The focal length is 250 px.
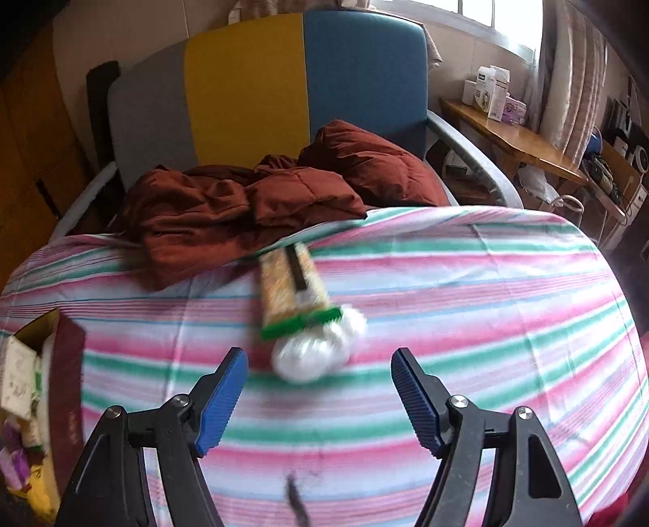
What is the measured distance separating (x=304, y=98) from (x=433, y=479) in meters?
0.825

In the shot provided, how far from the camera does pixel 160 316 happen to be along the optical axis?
22.3 centimetres

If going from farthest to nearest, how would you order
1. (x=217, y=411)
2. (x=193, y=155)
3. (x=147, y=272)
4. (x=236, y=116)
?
(x=193, y=155)
(x=236, y=116)
(x=147, y=272)
(x=217, y=411)

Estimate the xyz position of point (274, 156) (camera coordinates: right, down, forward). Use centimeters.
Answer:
(-9.3, -26.3, 46.7)

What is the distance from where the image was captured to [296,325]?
0.587 ft

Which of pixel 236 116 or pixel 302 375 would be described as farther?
pixel 236 116

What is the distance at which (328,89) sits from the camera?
557mm

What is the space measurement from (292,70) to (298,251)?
0.638 metres

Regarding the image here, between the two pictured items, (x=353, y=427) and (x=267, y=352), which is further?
(x=267, y=352)

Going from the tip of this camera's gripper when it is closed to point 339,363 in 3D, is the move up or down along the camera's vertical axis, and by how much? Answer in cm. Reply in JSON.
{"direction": "down", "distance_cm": 2.4}

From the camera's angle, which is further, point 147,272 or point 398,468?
point 147,272

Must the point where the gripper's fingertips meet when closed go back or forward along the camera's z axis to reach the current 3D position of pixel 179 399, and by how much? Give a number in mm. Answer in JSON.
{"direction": "back", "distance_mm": 59}

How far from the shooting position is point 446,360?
0.194 m

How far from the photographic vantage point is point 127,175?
2.245 ft

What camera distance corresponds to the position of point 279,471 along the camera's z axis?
146 mm

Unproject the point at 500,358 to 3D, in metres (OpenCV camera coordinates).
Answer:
(0.177, 0.074, 0.188)

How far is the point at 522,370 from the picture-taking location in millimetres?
177

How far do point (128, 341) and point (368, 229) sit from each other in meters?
0.295

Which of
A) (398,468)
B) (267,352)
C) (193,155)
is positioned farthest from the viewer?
(193,155)

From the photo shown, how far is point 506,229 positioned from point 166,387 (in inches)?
18.23

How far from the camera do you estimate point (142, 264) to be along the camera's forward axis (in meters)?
0.267

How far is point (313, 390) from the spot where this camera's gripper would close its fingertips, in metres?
0.075

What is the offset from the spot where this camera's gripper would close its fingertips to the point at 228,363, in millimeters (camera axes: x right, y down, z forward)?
(-40, -2, -32)

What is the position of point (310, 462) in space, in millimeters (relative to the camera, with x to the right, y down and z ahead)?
(-6, 134, 151)

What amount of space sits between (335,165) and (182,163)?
1.929 ft

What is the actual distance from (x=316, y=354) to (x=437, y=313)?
129 mm

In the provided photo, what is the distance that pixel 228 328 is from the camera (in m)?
0.217
